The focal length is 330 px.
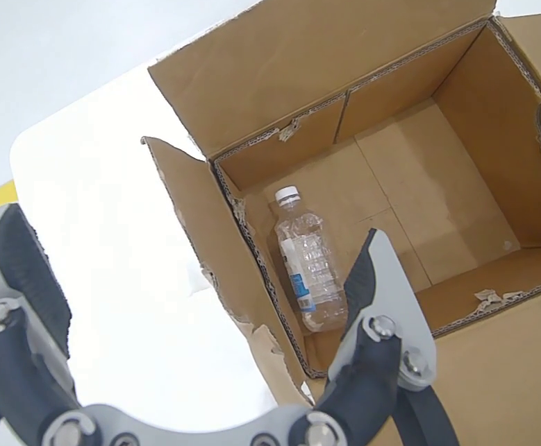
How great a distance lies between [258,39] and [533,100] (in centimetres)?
27.2

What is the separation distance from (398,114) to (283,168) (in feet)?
0.57

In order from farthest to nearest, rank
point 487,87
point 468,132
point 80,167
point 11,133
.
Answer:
point 11,133 > point 80,167 > point 468,132 > point 487,87

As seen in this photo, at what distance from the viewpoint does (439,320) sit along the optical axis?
1.013ft

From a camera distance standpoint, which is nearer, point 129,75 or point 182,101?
point 182,101

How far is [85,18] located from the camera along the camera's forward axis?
1241 mm

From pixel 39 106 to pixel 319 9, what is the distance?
1.42 m

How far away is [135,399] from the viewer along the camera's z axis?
0.47m

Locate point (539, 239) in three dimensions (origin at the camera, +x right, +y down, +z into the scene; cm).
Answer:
(29.9, 1.8, 41.8)

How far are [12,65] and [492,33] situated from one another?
5.600ft

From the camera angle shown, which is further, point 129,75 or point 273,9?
point 129,75

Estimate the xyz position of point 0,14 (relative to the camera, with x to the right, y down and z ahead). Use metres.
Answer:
(-1.258, -1.002, 1.281)

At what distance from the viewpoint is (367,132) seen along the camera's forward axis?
0.49 meters

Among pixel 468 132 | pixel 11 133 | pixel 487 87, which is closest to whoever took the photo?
pixel 487 87

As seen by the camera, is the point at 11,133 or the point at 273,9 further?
the point at 11,133

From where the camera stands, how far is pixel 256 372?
1.532ft

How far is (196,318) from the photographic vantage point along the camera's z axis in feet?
1.57

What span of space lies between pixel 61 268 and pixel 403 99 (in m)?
0.56

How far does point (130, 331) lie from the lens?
483 millimetres

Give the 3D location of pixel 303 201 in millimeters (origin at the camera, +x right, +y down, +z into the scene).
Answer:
(46, -30, 485)

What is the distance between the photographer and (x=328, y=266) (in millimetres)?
432

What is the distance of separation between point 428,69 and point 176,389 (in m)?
0.52

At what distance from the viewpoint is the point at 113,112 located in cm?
52.7
